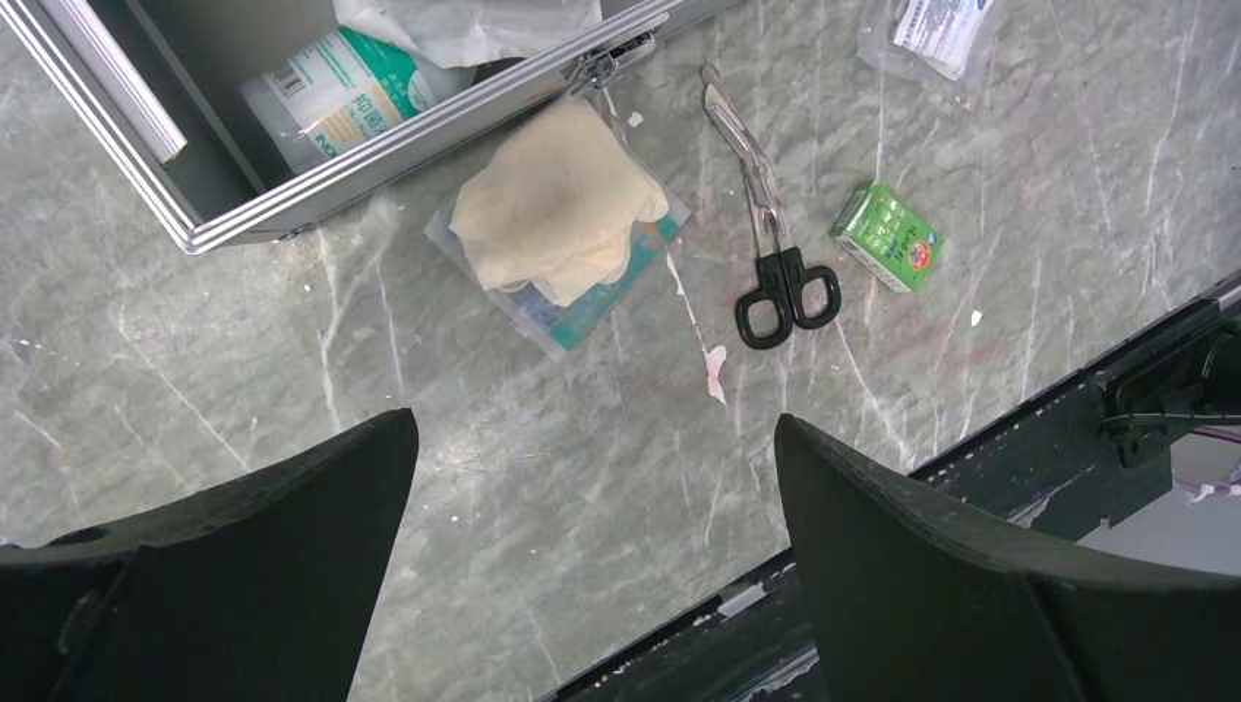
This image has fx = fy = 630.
1. Teleop here, how wide is the small green box so I can set the jaws?
Options: 4 cm | 8 cm | 17 cm | 2 cm
4 cm
